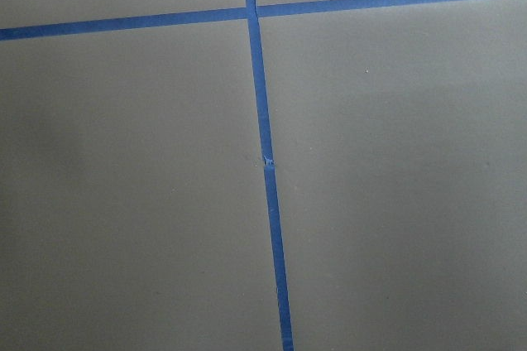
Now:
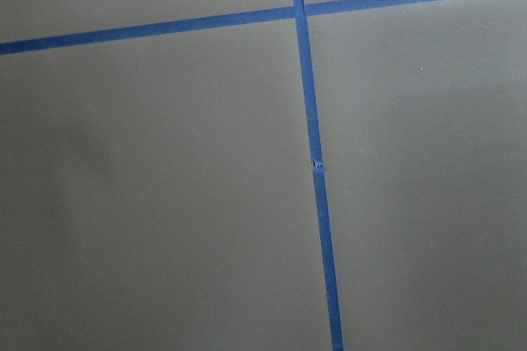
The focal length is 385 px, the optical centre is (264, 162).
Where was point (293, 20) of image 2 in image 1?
[245, 20]
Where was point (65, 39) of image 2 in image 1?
[15, 32]
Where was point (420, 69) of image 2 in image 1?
[366, 71]
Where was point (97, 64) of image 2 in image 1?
[47, 59]
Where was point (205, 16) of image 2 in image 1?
[158, 14]
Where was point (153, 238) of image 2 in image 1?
[103, 234]
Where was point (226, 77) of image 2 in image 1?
[179, 74]
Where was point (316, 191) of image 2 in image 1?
[267, 188]
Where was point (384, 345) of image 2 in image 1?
[331, 338]
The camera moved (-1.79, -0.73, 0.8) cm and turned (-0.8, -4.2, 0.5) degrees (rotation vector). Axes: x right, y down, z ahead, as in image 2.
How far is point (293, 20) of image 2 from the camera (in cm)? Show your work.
Same point in image 1: (245, 20)
Lens distortion: small
With the camera's turn undone = (245, 20) rotated by (0.8, 4.2, -0.5) degrees = (272, 14)
Shift in x = 272 − 293 = -21 px
Pixels from centre = 272 − 264 = 8 px
Depth = (focal length × move right − pixels from centre × move ahead) ÷ shift = (385 × (-1.79) − 8 × 0.8) ÷ (-21) = (-689.15 − 6.4) ÷ (-21) = -695.55 ÷ (-21) = 33.1 cm
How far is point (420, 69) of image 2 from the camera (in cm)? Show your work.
Same point in image 1: (366, 71)
Lens distortion: small
With the camera's turn undone = (366, 71) rotated by (0.8, 4.2, -0.5) degrees = (396, 62)
Shift in x = 396 − 420 = -24 px
Pixels from centre = 396 − 264 = 132 px
Depth = (focal length × move right − pixels from centre × move ahead) ÷ shift = (385 × (-1.79) − 132 × 0.8) ÷ (-24) = (-689.15 − 105.6) ÷ (-24) = -794.75 ÷ (-24) = 33.1 cm
